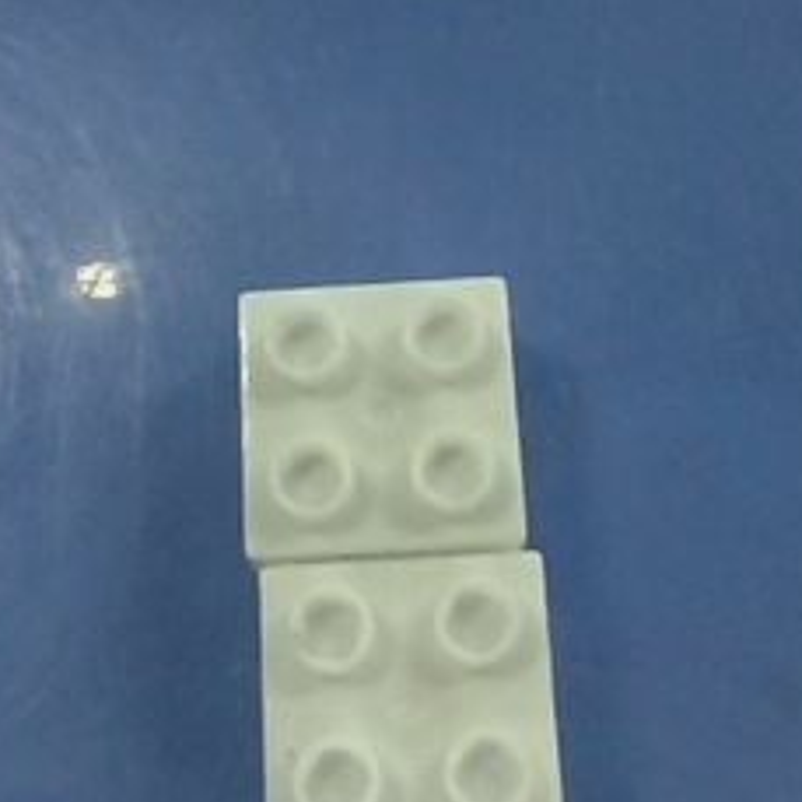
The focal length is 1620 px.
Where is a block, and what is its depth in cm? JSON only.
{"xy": [411, 670], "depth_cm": 18.0}
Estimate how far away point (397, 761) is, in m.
0.18
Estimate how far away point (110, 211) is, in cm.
22.0
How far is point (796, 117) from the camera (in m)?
0.23
